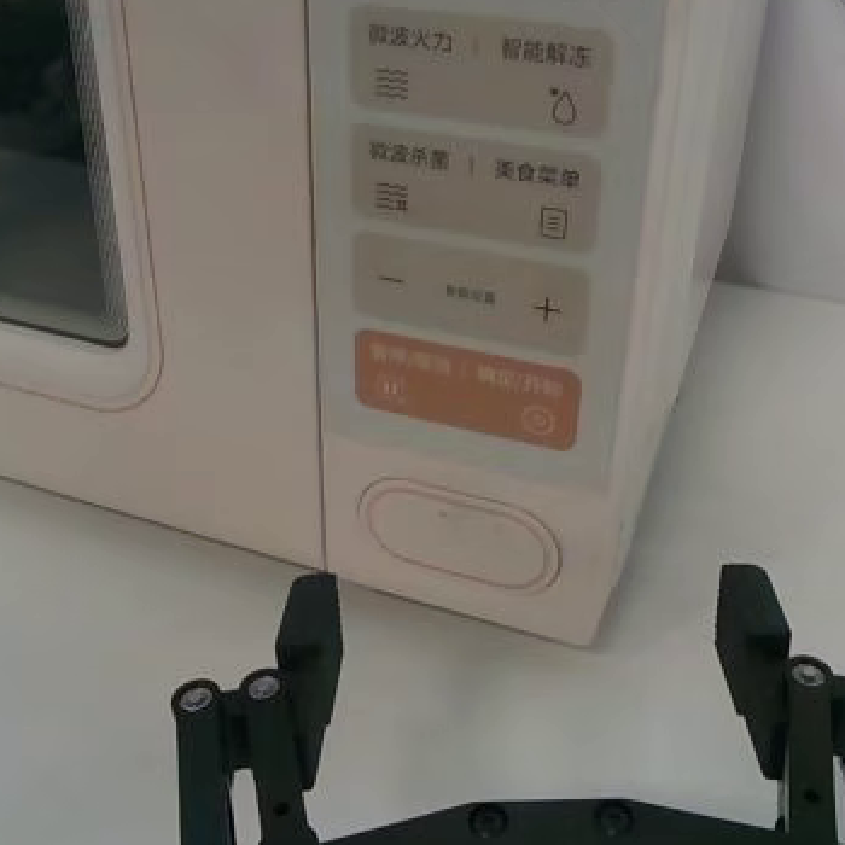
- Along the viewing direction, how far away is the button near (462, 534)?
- 10.1 inches
